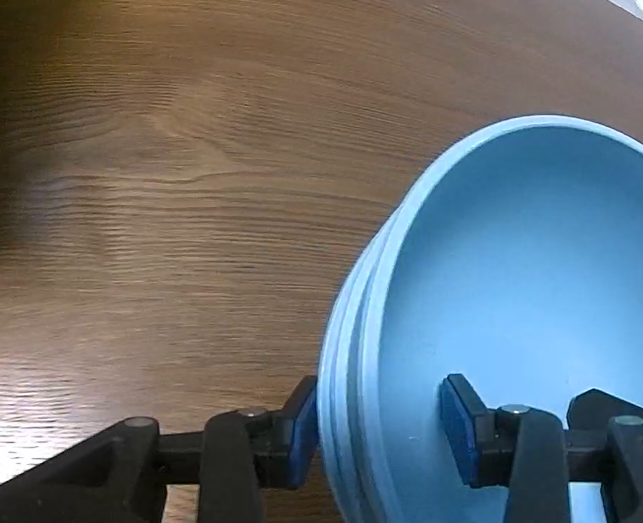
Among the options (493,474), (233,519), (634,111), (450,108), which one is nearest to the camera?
(233,519)

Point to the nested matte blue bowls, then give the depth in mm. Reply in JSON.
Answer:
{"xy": [569, 298], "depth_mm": 185}

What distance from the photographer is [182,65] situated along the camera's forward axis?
1.098 ft

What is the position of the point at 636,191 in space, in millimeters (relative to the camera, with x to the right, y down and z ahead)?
(110, -25, 160)

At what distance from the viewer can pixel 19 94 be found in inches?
11.29

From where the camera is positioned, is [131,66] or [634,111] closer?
[131,66]

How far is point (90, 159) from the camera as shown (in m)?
0.285

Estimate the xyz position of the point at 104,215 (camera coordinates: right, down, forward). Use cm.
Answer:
(-12.1, -2.5, 27.3)

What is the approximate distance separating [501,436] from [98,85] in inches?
12.44

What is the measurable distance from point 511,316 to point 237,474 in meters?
0.136

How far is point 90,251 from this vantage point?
10.33 inches

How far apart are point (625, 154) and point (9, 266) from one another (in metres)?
0.285

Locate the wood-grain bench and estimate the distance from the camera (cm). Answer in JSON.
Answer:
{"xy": [179, 131], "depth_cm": 31.1}

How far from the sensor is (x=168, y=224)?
11.14 inches

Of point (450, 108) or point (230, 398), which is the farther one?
point (450, 108)

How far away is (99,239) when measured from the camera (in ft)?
0.874

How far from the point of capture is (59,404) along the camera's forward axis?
0.225 meters

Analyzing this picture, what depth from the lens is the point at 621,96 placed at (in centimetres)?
51.4

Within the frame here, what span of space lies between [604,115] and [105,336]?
504 millimetres
